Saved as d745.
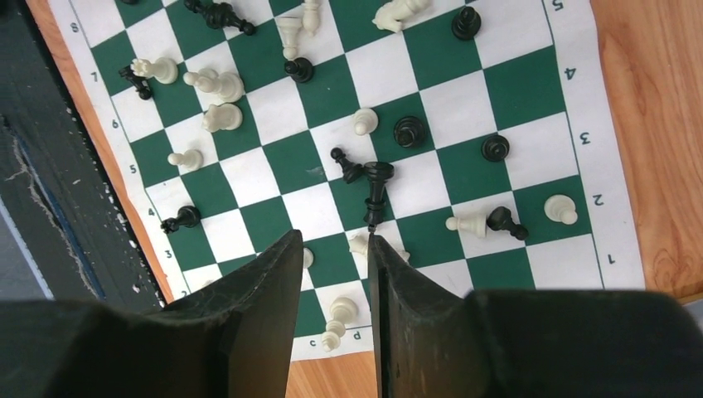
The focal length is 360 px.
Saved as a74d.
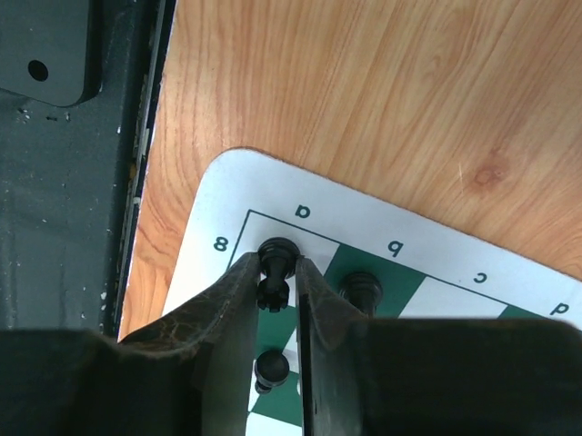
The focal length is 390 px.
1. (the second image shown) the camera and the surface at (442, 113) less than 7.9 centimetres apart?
No.
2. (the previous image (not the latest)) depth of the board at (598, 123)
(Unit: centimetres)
19.5 centimetres.
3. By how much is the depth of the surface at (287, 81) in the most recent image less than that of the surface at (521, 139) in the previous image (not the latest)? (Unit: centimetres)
8.2 centimetres.
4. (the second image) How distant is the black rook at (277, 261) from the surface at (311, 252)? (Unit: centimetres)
1.4 centimetres.
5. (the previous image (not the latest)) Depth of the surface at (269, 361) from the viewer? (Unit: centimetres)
8.9 centimetres.
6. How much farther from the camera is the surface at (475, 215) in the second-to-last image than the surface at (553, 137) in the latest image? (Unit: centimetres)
9.6 centimetres.
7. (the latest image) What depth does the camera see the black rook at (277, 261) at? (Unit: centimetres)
14.6 centimetres.
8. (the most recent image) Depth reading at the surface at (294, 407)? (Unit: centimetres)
19.6 centimetres.
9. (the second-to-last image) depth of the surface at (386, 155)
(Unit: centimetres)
22.8 centimetres.
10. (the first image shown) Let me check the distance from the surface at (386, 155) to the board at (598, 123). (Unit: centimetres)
11.9 centimetres.
